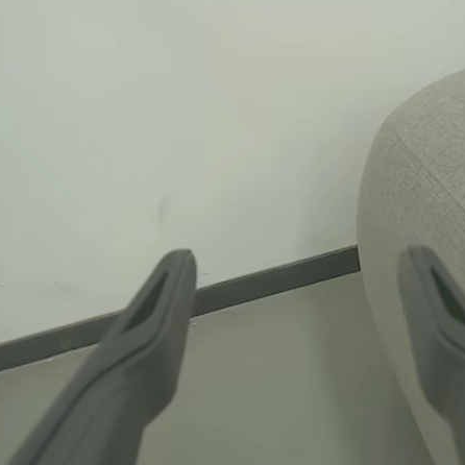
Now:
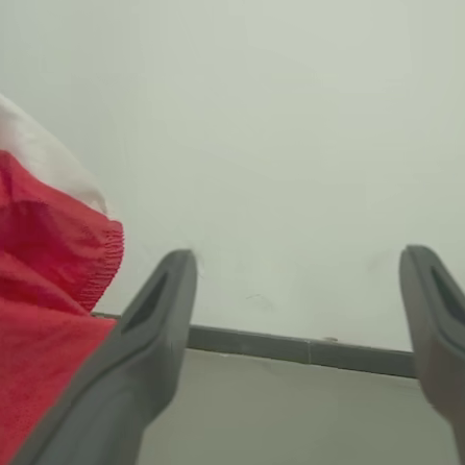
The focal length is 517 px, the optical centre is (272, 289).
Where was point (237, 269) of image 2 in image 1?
[15, 261]
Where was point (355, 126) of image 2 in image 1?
[64, 70]
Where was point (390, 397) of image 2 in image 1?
[220, 329]
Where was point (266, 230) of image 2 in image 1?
[26, 209]
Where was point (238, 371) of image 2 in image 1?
[67, 365]
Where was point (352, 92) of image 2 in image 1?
[45, 34]
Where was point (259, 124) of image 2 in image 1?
out of view
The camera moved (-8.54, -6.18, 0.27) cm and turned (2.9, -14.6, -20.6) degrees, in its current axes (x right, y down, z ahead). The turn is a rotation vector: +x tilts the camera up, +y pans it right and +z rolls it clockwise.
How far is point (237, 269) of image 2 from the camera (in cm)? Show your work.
In image 1: (15, 261)
Lens distortion: small
Corrected for the turn = (15, 261) rotated by (-2.9, 14.6, 20.6) degrees = (181, 229)
Disparity in x = 181 − 237 = -56 px
Pixels from centre = 181 − 272 = -91 px
Depth = (focal length × move right − pixels from centre × move ahead) / disparity = (517 × (-8.54) − (-91) × 0.27) / (-56) = (-4415.18 − (-24.57)) / (-56) = -4390.61 / (-56) = 78.4 cm
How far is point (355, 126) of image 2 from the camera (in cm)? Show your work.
In image 1: (64, 70)
Lens distortion: small
Corrected for the turn = (64, 70) rotated by (-2.9, 14.6, 20.6) degrees = (283, 77)
Disparity in x = 283 − 355 = -72 px
Pixels from centre = 283 − 272 = 11 px
Depth = (focal length × move right − pixels from centre × move ahead) / disparity = (517 × (-8.54) − 11 × 0.27) / (-72) = (-4415.18 − 2.97) / (-72) = -4418.15 / (-72) = 61.4 cm
